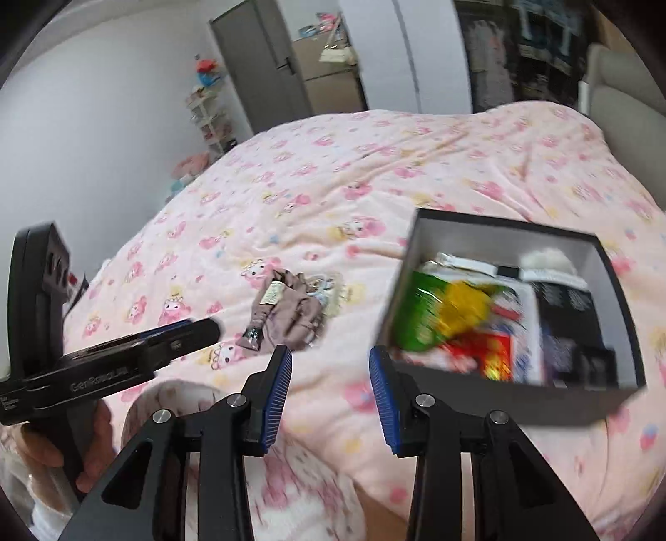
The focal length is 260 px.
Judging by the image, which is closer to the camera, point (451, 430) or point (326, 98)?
point (451, 430)

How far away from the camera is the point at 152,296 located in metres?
0.490

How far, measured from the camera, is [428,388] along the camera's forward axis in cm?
19.5

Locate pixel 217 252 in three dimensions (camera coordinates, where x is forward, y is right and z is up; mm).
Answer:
(537, -255, 74)

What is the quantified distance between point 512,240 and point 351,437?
1.066ft

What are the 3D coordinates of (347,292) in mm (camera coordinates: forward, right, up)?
(386, 24, -11)

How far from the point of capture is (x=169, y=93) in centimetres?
148.6

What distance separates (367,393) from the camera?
0.882 ft

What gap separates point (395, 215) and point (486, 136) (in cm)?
57.5

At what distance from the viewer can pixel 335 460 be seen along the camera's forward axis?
0.735 feet

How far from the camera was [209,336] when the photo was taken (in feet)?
0.550

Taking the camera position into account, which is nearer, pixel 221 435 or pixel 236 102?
pixel 221 435

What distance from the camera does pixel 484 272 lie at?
32.3cm

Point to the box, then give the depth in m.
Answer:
(516, 391), 0.155 m

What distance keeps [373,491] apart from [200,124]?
8.856 ft

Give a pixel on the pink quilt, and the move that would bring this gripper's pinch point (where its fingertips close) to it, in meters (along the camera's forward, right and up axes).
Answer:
(374, 166), offset (0.499, 0.114, 0.353)

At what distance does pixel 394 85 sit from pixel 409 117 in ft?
2.820

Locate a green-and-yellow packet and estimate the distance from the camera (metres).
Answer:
(441, 312), 0.258 metres

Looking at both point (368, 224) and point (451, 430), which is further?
point (368, 224)

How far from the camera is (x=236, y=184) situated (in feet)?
2.692

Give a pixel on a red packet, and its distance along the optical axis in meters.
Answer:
(491, 354), 0.230 meters
